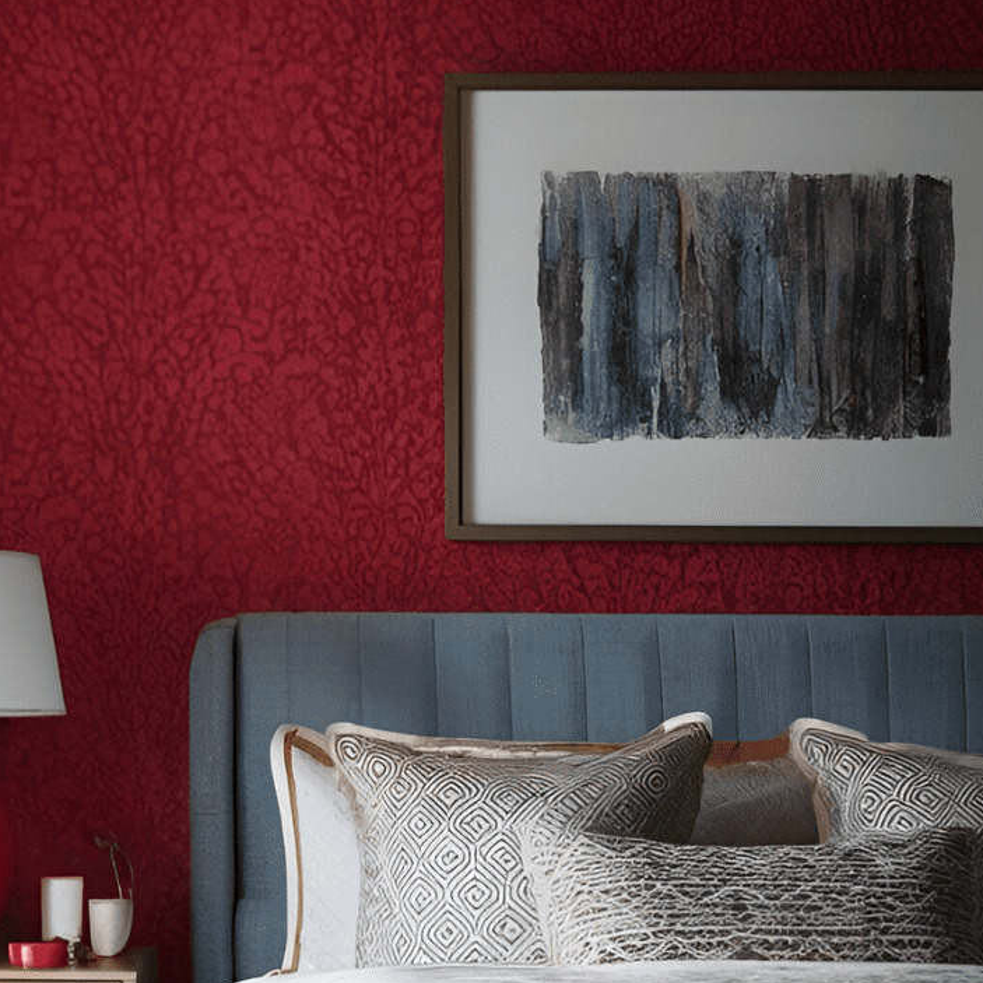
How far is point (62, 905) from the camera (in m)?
3.129
